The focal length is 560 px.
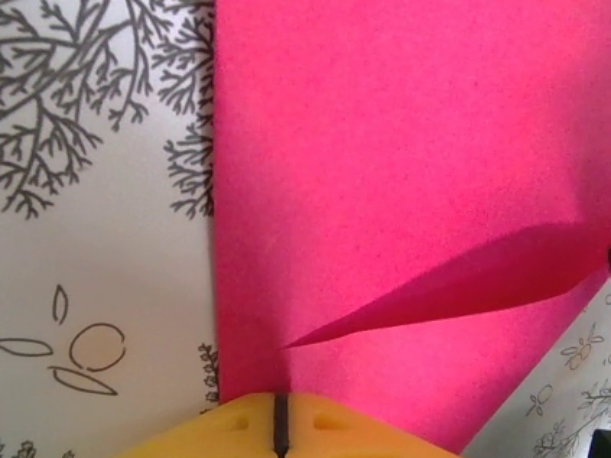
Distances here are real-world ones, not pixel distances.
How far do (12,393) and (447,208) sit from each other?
7.4cm

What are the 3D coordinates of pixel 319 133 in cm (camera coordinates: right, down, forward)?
(0.2, -1.4, 8.0)

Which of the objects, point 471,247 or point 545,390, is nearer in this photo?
point 471,247

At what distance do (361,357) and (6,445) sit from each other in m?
0.057

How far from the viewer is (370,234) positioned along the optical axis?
0.092 m

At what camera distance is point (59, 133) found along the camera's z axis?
62 millimetres

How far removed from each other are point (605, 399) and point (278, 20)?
15.7cm

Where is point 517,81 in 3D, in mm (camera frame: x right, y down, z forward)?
(37, -26, 100)

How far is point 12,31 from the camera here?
0.182 feet

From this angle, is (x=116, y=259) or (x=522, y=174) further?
(x=522, y=174)

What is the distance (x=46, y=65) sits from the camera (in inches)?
2.30

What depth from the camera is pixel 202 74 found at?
69mm

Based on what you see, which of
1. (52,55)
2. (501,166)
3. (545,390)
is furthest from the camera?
(545,390)

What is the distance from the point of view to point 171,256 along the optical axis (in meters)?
0.075

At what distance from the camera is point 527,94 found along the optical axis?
0.103m

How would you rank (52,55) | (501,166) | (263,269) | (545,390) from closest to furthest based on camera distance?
(52,55) → (263,269) → (501,166) → (545,390)

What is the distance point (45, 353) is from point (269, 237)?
0.110 ft

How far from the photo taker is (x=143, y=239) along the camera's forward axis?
7.2 centimetres

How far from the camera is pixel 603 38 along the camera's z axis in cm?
11.1

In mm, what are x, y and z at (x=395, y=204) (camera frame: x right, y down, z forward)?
(15, -4, 93)

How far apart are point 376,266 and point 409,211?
11 millimetres

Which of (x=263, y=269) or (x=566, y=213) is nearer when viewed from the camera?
(x=263, y=269)

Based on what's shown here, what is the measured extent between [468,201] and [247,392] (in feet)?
0.168
